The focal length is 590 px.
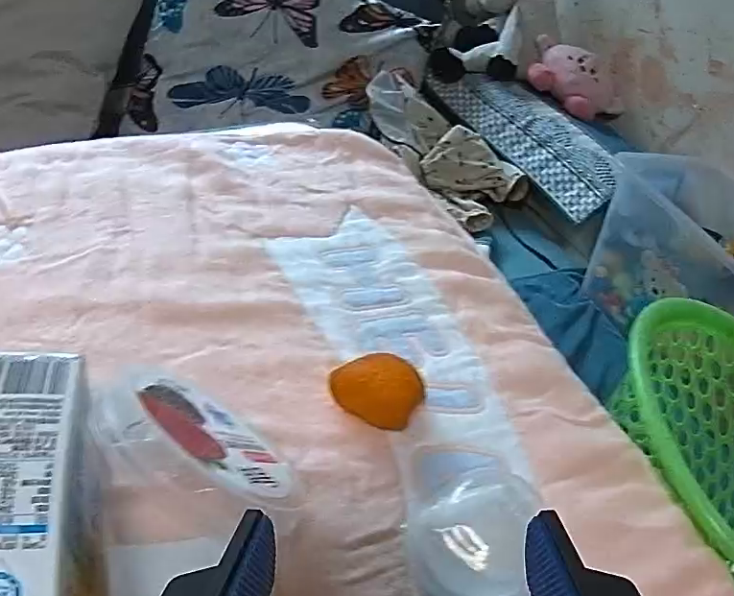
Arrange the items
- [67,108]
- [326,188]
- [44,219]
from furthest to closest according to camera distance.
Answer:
[67,108], [326,188], [44,219]

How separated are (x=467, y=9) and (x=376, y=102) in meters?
0.406

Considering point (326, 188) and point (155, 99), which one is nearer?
point (326, 188)

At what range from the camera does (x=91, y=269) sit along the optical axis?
33.2 cm

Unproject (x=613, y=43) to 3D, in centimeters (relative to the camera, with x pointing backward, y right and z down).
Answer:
(-111.6, 51.7, -56.5)

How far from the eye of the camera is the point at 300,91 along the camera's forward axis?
3.508ft

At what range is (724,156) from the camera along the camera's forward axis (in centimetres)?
93.8

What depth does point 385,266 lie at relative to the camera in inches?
15.54

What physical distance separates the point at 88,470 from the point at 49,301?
160 mm

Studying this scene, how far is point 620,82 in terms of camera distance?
3.678 feet

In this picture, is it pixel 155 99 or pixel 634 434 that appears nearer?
pixel 634 434

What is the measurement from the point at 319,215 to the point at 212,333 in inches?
5.72

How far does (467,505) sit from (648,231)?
2.294 ft

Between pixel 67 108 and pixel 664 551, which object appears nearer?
pixel 664 551

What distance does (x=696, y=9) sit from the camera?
3.010 ft

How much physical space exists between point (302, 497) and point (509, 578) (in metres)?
0.100

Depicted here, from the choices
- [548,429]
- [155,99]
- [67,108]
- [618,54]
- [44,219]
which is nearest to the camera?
[548,429]

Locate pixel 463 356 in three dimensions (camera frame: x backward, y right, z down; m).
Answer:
(-0.342, 0.057, 0.034)

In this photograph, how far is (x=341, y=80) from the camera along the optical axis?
1.097 metres

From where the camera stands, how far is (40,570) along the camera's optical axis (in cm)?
14.0

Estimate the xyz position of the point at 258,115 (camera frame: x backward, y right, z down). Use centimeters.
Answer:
(-103.5, -19.8, -33.6)

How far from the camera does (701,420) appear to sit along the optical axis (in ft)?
1.558

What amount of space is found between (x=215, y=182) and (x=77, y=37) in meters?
0.702
